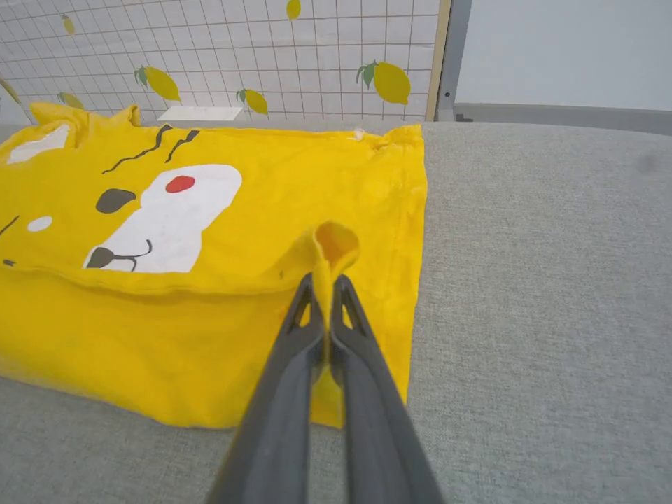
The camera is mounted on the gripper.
Depth of the point at (620, 191) from the viewer in centimeters? Roughly is fine. Answer: 26 cm
Between the point at (101, 206) and the point at (106, 423), what's closest to the camera? Answer: The point at (106, 423)
How far does the point at (101, 206) sit from the point at (547, 35) in centimeters? Roughly is fine. Answer: 97 cm
Next, the distance between the point at (223, 343) and the point at (298, 85). Use centimeters. Roughly is fine. Answer: 79 cm
Estimate depth: the point at (110, 18). Use centimeters. Roughly is fine. Answer: 77 cm
How far into the scene is the point at (298, 85), counting from the camera in centimeters? Roughly is fine. Answer: 82 cm
